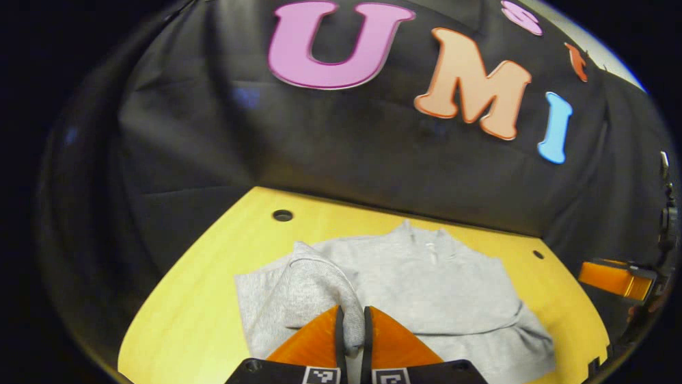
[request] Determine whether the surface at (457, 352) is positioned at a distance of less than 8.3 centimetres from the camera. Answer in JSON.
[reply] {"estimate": false}
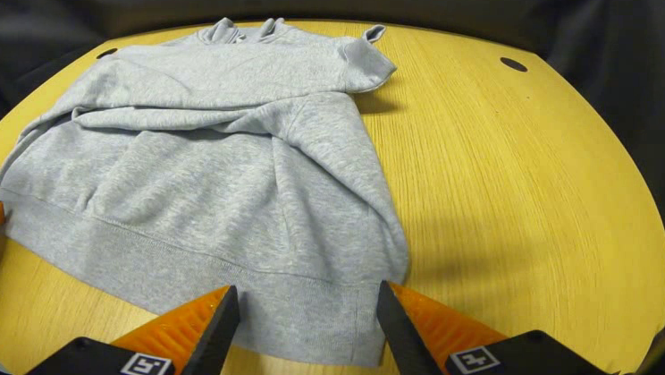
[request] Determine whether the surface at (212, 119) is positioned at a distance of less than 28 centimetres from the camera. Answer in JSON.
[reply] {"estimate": true}
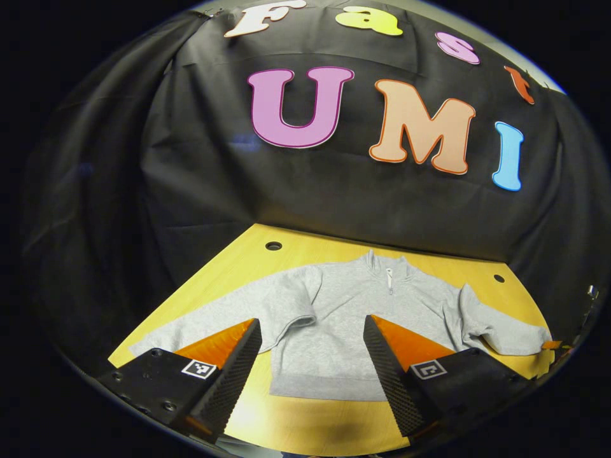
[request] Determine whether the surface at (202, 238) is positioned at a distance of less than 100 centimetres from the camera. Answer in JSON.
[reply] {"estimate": true}
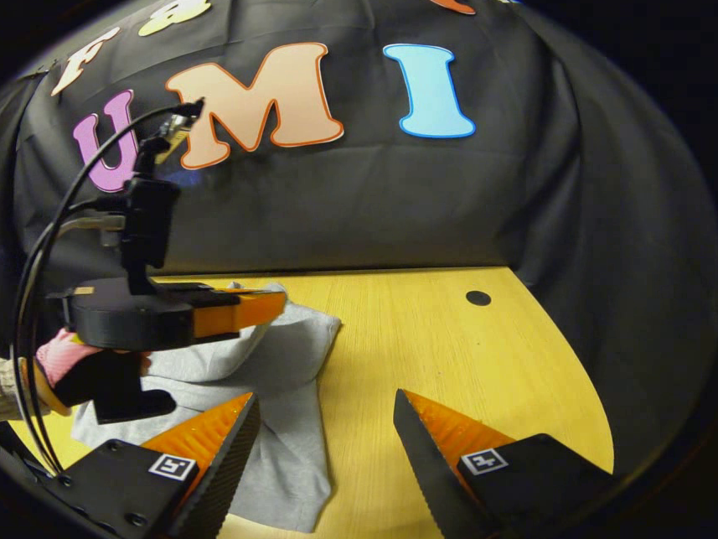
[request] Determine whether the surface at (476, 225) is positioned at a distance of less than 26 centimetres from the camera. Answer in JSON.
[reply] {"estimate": false}
